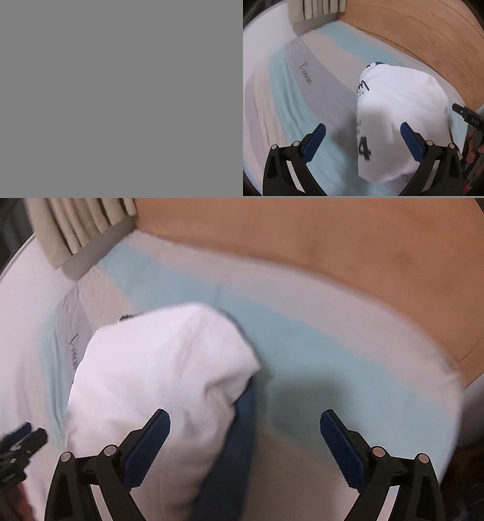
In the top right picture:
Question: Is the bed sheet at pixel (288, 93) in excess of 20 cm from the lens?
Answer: Yes

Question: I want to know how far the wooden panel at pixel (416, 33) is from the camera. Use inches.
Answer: It's roughly 14.4 in from the lens.

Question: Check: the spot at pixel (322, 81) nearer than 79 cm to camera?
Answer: Yes

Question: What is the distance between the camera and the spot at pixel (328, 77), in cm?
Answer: Around 33.6 cm.

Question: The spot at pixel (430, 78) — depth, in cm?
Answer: It's roughly 23.3 cm from the lens.

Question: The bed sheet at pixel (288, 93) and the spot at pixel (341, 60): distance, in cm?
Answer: My estimate is 27.4 cm.

